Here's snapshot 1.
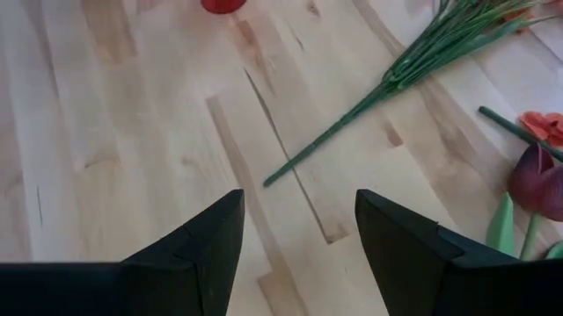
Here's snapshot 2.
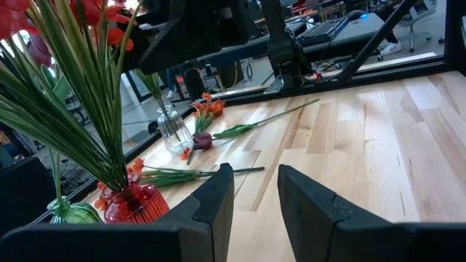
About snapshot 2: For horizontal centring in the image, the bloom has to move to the right.
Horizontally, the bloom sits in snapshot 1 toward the right.
